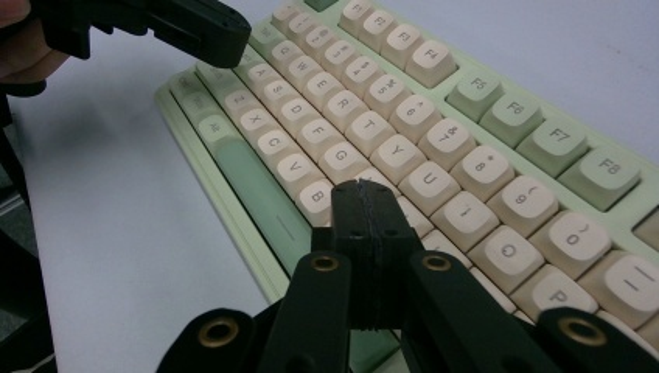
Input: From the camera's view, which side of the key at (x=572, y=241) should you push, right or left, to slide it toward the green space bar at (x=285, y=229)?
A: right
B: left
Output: A: right
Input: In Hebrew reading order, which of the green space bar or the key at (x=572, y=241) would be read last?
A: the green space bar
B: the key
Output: A: the green space bar
